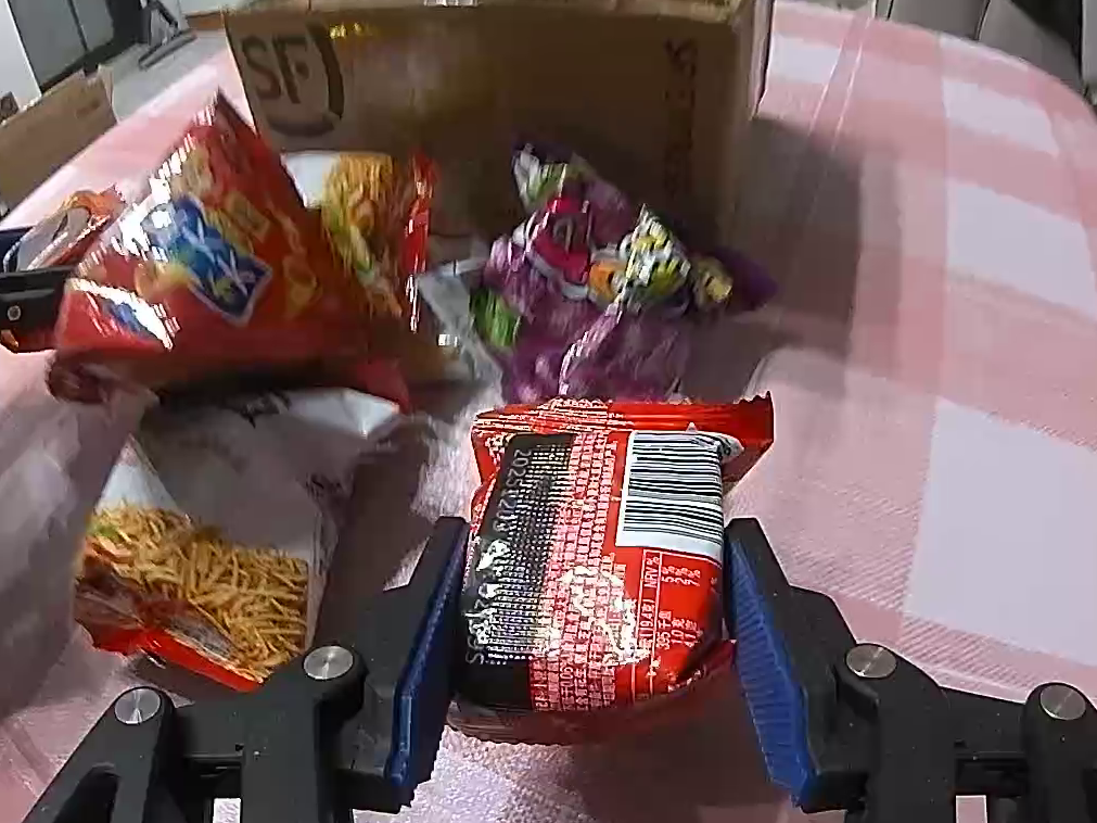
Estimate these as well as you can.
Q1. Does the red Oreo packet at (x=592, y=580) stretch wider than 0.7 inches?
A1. yep

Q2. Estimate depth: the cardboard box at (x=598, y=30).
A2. about 7.7 inches

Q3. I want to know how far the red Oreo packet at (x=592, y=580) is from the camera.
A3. about 4.0 inches

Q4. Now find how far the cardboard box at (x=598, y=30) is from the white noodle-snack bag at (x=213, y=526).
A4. about 7.4 inches

